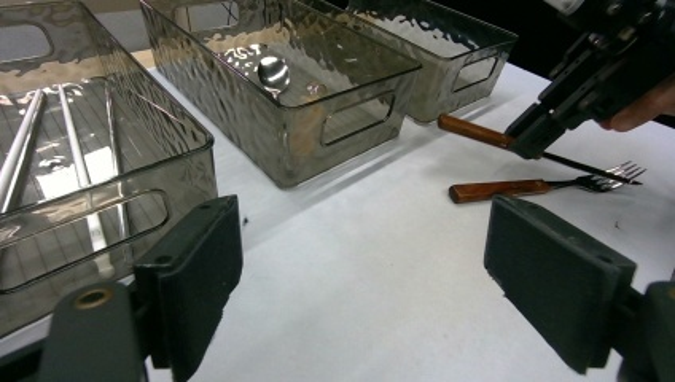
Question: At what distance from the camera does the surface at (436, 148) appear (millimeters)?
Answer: It's about 352mm away.

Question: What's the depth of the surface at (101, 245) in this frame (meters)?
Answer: 0.21m or so.

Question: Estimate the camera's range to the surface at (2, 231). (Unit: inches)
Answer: I'd say 6in.

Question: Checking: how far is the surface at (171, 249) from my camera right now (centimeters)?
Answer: Approximately 7cm.

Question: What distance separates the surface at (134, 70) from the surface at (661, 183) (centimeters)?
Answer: approx 51cm

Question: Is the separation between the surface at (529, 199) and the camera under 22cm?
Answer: nope

